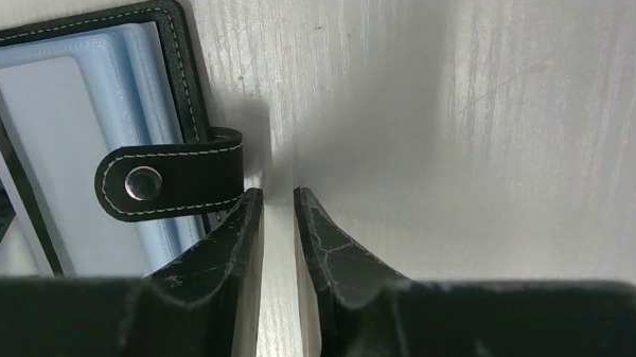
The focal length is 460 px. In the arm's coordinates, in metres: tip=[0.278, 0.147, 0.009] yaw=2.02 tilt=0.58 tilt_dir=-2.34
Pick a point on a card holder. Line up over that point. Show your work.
Card holder: at (163, 179)
Where the gripper would land: (279, 191)
Error right in the image ≈ -0.027 m
Error up in the image ≈ 0.014 m
Image right, in the arm's axes = (cos(yaw), sin(yaw)) = (cos(2.02), sin(2.02)) = (-0.434, 0.901)
Image up, in the arm's axes = (-sin(yaw), cos(yaw)) = (-0.901, -0.434)
Move = error right × image right + error up × image up = -0.027 × (-0.434, 0.901) + 0.014 × (-0.901, -0.434) = (-0.001, -0.030) m
New position = tip + move = (0.278, 0.147) + (-0.001, -0.030) = (0.277, 0.117) m
Length of the move = √((-0.001)² + (-0.030)²) = 0.030 m
Lined up to begin with (within 0.02 m)? 0.030 ≥ 0.02, so no
